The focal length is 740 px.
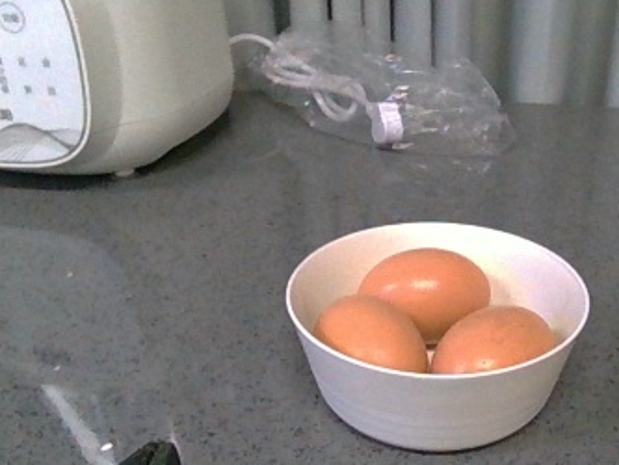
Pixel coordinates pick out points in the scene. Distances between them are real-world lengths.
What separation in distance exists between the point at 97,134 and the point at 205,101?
97 millimetres

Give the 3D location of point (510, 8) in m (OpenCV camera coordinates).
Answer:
(0.184, -0.204, 0.677)

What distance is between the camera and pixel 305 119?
636mm

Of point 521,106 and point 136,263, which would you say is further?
point 521,106

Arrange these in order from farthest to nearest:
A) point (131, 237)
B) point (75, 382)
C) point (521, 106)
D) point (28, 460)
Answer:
point (521, 106) > point (131, 237) > point (75, 382) > point (28, 460)

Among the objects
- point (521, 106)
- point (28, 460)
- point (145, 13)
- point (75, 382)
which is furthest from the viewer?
point (521, 106)

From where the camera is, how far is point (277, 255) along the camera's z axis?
422 mm

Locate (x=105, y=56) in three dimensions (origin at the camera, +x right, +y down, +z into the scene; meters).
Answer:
(-0.120, -0.104, 0.472)

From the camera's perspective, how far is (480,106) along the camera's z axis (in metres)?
0.559

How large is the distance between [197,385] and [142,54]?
25.3cm

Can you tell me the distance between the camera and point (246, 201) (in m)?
0.492

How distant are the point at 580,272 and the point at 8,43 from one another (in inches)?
13.95

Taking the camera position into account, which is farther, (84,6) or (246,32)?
(246,32)

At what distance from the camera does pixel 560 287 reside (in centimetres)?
29.3

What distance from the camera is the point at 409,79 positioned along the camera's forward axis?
0.561m

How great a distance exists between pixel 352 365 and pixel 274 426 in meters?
0.060

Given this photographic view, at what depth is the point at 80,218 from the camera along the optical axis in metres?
0.477

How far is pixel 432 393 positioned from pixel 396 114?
1.166 ft

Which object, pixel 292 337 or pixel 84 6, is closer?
pixel 292 337

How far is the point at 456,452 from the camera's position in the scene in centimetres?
26.6

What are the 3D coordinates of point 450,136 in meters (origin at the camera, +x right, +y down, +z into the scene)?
(0.107, -0.072, 0.557)

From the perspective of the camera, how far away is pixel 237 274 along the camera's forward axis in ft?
1.323

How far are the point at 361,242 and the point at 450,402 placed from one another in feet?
0.343
